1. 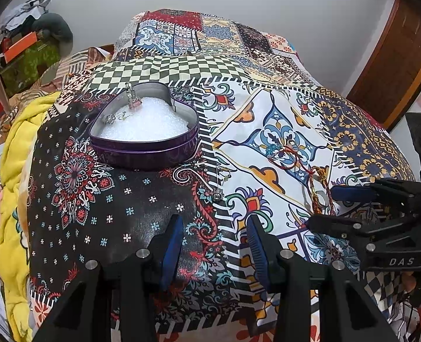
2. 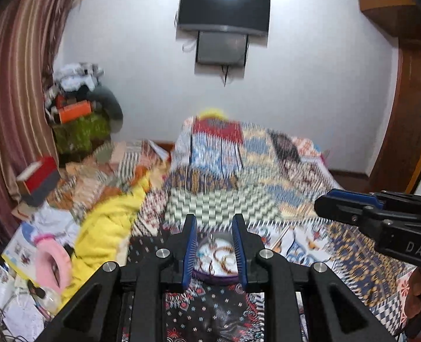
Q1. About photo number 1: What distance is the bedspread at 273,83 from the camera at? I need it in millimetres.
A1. It's 259 millimeters away.

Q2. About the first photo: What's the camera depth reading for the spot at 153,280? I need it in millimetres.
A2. Maybe 63 millimeters.

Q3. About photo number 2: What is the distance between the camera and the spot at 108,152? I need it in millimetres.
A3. I'd estimate 976 millimeters.

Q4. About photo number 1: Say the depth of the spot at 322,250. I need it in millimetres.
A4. Maybe 129 millimeters.

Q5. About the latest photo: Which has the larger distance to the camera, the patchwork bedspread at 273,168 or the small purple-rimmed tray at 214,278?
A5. The patchwork bedspread, by depth.

